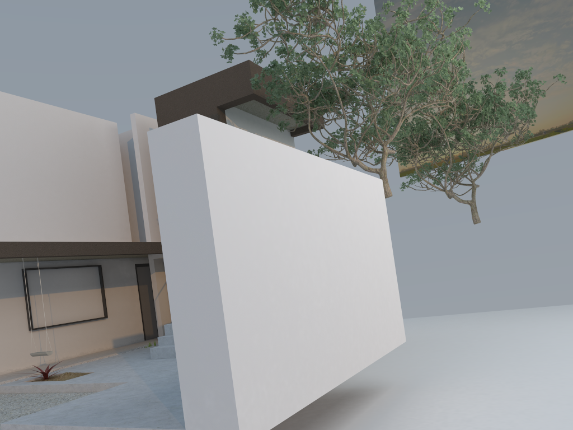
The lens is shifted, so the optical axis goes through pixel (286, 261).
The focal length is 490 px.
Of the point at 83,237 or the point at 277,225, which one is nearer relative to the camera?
the point at 277,225

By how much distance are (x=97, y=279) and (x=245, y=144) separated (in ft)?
29.5

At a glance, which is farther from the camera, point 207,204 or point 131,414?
point 131,414

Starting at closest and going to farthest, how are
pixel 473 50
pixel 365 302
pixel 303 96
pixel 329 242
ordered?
pixel 329 242, pixel 365 302, pixel 303 96, pixel 473 50

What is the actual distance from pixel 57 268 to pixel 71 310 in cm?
100

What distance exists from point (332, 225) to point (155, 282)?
8070mm

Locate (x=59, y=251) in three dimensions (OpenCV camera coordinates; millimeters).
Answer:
(-4052, -179, 8823)

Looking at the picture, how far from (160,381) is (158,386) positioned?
33cm

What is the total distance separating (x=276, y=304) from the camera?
4078 mm

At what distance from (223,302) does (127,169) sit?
11512mm

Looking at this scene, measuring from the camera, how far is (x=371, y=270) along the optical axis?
245 inches

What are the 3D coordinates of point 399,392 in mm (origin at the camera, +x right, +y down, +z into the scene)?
(1559, 1802, 6797)

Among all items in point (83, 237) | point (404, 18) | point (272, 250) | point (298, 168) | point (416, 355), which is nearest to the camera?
point (272, 250)

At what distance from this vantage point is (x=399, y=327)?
692 centimetres

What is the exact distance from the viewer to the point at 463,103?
1406cm

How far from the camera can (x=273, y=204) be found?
427 cm

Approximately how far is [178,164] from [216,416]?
6.00ft

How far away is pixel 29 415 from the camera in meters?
4.96

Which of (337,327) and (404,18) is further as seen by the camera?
(404,18)

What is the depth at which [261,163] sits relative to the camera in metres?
4.19

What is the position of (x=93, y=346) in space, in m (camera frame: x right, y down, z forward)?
(-4.49, 1.96, 11.48)

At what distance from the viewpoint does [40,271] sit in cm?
1057

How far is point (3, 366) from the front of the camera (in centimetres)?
962
